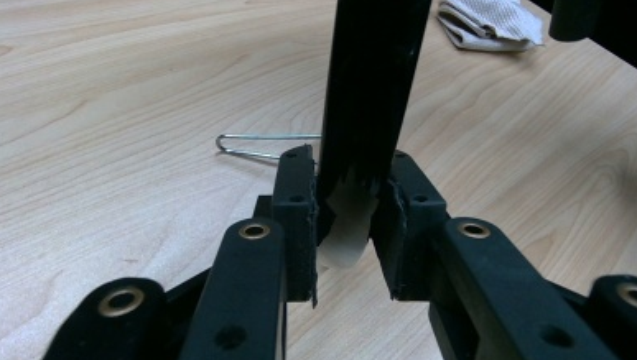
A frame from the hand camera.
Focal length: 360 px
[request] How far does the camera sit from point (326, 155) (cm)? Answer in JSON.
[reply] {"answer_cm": 8.4}
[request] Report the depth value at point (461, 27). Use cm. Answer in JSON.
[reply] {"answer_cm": 35.3}
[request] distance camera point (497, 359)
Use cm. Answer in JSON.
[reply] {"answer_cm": 5.2}
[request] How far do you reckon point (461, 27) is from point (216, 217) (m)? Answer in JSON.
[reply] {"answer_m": 0.308}
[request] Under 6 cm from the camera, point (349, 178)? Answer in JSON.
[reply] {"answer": false}
